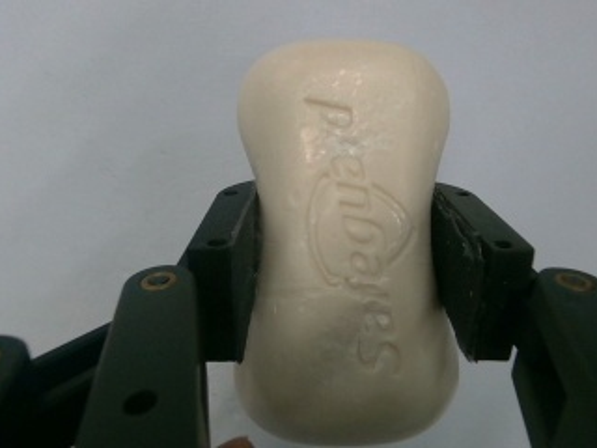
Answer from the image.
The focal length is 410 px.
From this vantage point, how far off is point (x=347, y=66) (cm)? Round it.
approx. 8 cm
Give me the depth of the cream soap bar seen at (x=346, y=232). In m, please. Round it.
approx. 0.08 m
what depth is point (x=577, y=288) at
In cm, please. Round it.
approx. 7 cm
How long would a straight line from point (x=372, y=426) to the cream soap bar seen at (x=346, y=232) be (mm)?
approx. 38 mm
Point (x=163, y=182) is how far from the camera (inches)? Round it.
approx. 6 in
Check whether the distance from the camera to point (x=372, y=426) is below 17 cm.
yes
